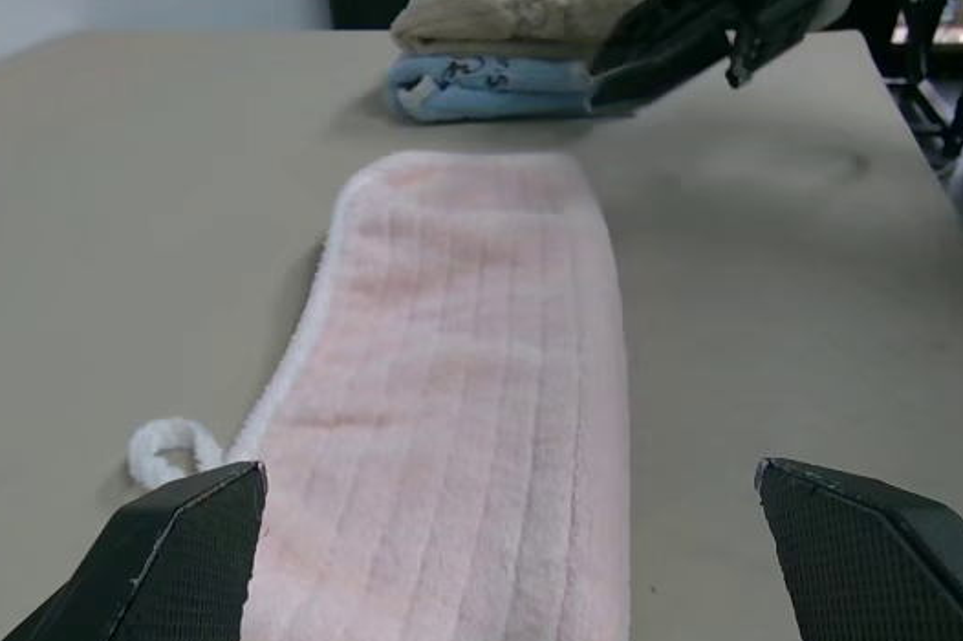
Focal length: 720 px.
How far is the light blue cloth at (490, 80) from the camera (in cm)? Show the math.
Actual span: about 3.8 cm
Edges: (490, 57), (490, 118)
Apparent span = 118 - 57 = 61 px
Depth = focal length * actual span / apparent span = 720 * 3.8 / 61 = 44.9 cm
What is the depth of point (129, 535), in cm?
7.2
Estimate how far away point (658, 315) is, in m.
0.27
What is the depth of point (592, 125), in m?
0.46
